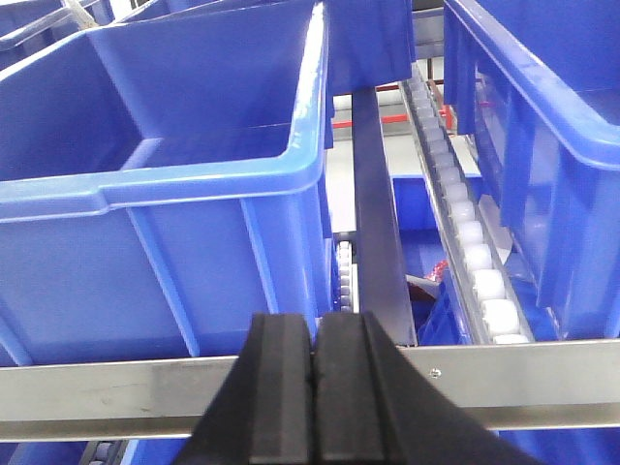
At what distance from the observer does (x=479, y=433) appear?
6.9 centimetres

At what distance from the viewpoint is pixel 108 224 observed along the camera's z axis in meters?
0.275

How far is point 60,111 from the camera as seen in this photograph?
580 millimetres

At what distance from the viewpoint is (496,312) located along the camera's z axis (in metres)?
0.374

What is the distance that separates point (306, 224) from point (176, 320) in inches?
4.34

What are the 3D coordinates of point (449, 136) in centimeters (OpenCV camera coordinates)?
(18.6, -10.7, 63.6)

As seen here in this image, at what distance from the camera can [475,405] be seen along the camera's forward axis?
342 millimetres

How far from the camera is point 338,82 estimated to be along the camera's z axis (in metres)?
0.717

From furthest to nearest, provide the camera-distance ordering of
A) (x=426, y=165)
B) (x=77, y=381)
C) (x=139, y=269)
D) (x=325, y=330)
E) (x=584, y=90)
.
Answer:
1. (x=584, y=90)
2. (x=426, y=165)
3. (x=77, y=381)
4. (x=139, y=269)
5. (x=325, y=330)

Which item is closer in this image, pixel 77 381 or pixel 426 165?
pixel 77 381

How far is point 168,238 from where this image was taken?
11.25 inches

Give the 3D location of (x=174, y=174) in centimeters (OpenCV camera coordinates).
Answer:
(-7.1, -2.2, 25.5)

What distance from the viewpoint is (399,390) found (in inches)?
3.22

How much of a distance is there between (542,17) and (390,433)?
26.54 inches

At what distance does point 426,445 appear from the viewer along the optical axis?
0.068 m

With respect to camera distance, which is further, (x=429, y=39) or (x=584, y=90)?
(x=429, y=39)

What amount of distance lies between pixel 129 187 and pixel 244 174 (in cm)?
6.1

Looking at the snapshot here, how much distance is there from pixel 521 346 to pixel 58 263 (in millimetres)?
300

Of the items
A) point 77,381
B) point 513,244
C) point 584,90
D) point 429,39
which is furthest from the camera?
point 429,39

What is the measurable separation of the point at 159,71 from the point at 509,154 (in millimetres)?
499

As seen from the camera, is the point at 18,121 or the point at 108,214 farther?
the point at 18,121

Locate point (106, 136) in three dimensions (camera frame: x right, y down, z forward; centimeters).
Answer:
(-28.1, -11.2, 67.2)

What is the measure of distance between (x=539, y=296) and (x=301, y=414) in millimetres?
312
